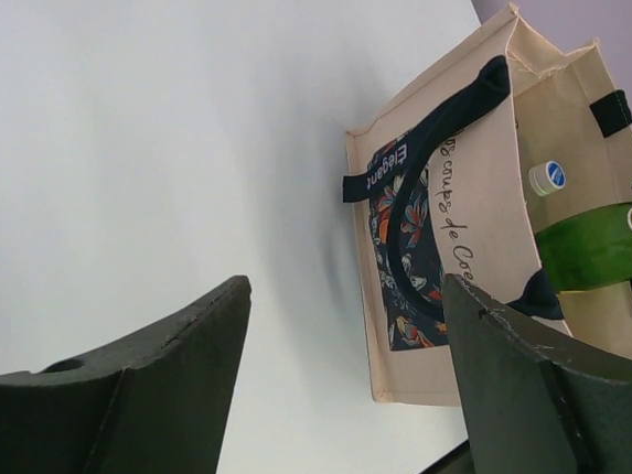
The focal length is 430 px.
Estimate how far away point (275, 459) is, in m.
0.41
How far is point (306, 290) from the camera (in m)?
0.48
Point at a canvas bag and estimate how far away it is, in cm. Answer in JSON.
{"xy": [482, 224], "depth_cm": 33.7}
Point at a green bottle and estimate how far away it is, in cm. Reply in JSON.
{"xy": [597, 248], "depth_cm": 38.0}
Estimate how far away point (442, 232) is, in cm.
37.6
